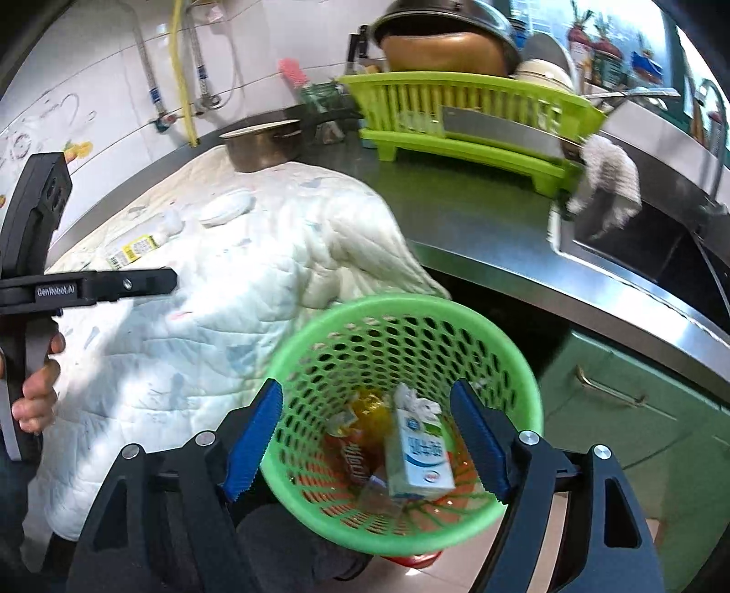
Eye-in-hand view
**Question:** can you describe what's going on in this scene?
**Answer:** it's a kitchen with a metal counter, a sink and a bright green dish rack full of kitchenware. a green basket holding a carton and some other packaging sits between the gripper's jaws, next to a surface covered with a white quilted cloth. on the left, a hand is holding another black gripper-like device.

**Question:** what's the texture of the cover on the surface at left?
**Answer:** quilted, with stitched lines

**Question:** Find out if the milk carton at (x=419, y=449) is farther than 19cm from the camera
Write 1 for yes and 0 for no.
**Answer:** 1

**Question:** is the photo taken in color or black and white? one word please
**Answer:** color

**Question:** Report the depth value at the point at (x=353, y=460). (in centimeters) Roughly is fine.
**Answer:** Roughly 34cm from the viewpoint.

